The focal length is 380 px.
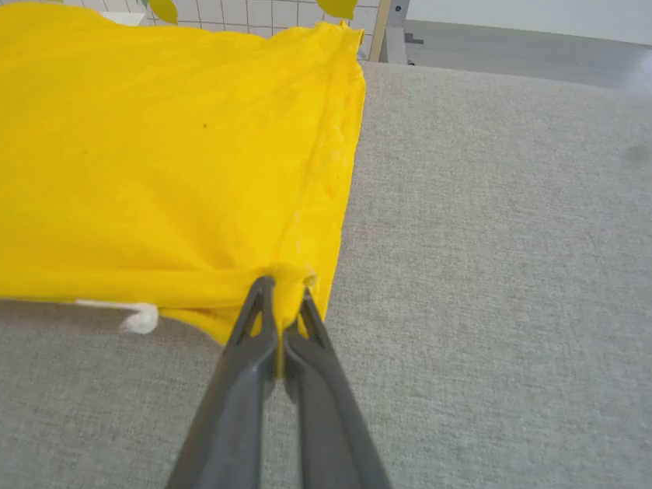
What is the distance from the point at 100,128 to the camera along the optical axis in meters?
0.204

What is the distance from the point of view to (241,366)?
7.2cm

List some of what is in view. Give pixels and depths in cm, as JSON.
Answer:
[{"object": "small white label", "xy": [140, 316], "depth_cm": 15.3}]

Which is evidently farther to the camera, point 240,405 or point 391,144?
point 391,144

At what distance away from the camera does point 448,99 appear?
28.3 cm

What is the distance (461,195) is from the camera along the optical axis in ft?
0.739

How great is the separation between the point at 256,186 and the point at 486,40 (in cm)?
95.4

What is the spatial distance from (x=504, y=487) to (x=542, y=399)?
0.039 metres

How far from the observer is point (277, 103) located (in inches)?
8.96

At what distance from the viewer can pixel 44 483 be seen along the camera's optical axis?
124 millimetres

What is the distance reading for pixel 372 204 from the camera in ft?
0.701

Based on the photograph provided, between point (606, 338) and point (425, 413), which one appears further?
point (606, 338)

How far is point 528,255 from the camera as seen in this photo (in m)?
0.206

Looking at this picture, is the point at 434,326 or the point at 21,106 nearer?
the point at 434,326

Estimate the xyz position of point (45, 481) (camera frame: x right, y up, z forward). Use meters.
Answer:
(-0.104, -0.089, 0.125)

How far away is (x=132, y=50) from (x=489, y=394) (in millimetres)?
289

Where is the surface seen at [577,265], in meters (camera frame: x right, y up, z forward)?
(0.123, -0.011, 0.207)

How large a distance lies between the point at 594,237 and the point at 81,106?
0.295 m
